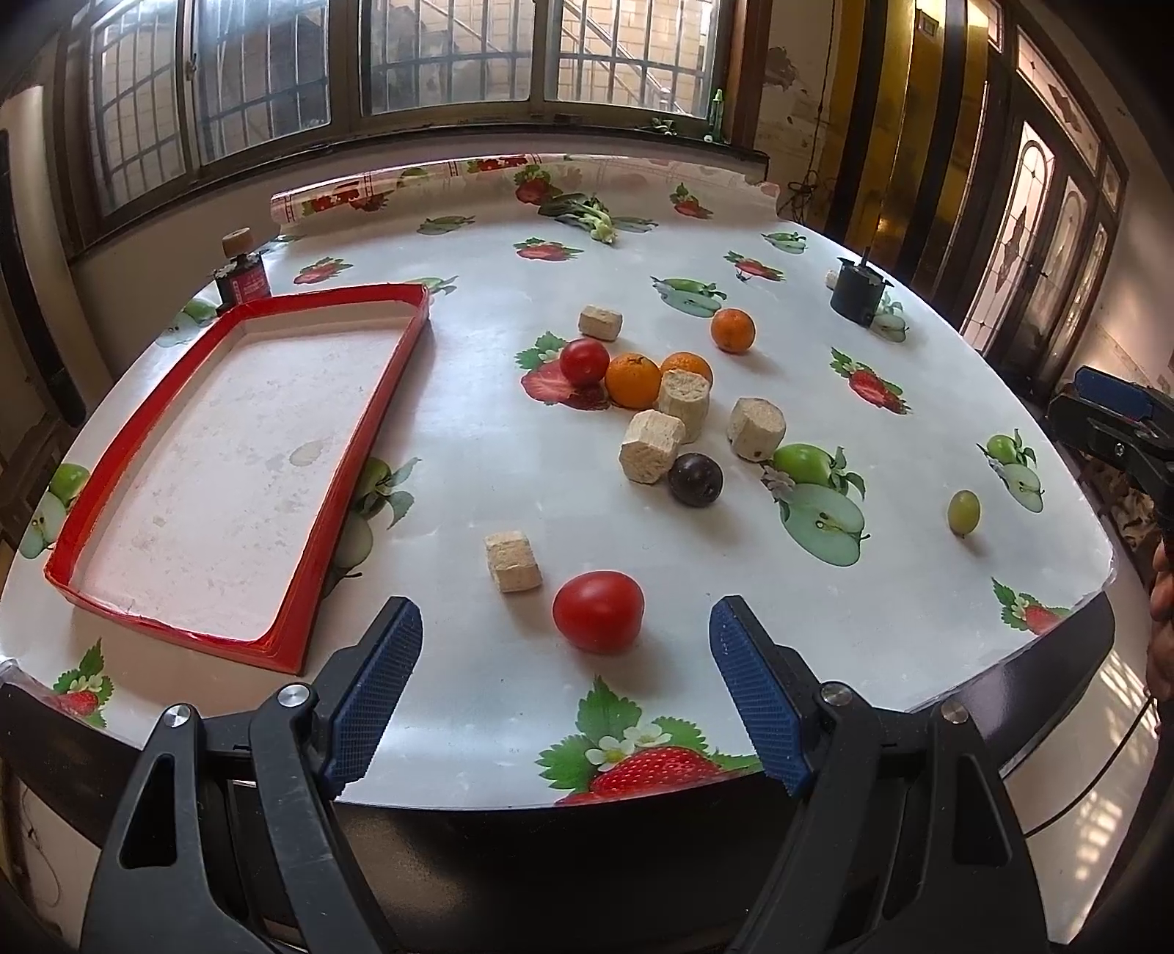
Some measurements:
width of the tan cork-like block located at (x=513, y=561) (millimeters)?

Looks like 19 millimeters.

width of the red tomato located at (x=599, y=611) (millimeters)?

Looks like 34 millimeters.

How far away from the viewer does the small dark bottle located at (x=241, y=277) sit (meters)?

The small dark bottle located at (x=241, y=277) sits about 0.339 meters away.

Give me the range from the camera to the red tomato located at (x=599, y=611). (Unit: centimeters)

About 15.6 centimeters from the camera.

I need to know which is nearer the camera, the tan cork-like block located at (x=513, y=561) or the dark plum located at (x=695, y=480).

The tan cork-like block sits closer.

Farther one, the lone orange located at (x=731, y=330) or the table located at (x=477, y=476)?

The lone orange is more distant.

